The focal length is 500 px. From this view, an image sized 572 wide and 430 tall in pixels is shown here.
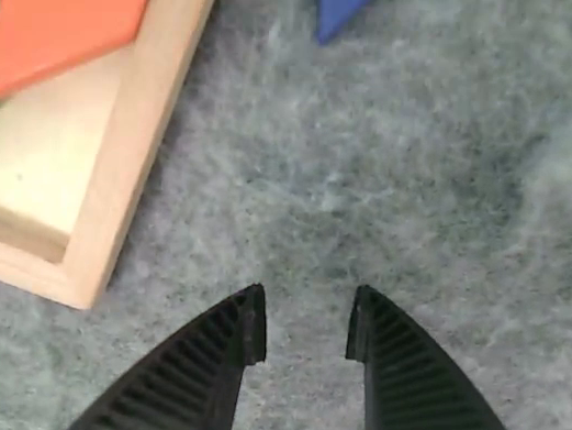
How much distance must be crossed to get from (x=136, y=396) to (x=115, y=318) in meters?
0.047

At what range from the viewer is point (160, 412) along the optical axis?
0.281 ft

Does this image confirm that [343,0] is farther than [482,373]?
No

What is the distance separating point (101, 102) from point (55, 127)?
0.012m

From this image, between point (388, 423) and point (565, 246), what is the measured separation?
6.9cm

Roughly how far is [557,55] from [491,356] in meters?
0.076

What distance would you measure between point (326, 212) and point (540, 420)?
0.086 meters

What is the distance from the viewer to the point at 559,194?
0.383ft

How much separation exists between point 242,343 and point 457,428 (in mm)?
48

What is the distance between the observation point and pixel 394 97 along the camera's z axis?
0.364ft

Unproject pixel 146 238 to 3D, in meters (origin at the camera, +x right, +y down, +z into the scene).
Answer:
(-0.034, 0.006, 0.123)

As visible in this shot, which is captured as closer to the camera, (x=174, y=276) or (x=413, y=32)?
(x=413, y=32)

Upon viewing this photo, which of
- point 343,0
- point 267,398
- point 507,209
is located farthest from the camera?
point 267,398

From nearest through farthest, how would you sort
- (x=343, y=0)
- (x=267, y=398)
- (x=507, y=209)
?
(x=343, y=0) < (x=507, y=209) < (x=267, y=398)

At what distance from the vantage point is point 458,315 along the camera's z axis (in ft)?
0.420

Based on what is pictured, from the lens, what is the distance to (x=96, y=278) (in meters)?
0.116

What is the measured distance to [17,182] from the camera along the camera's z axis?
0.385 feet

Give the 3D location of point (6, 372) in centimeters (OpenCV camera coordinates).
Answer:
(-7.7, 4.3, 13.7)

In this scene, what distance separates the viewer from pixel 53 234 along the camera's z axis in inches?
4.73

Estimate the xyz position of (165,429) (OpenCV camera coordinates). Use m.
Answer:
(-0.020, 0.035, 0.083)

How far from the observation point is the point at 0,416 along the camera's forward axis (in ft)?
0.468

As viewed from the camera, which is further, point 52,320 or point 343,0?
point 52,320

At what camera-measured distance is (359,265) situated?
0.408 ft
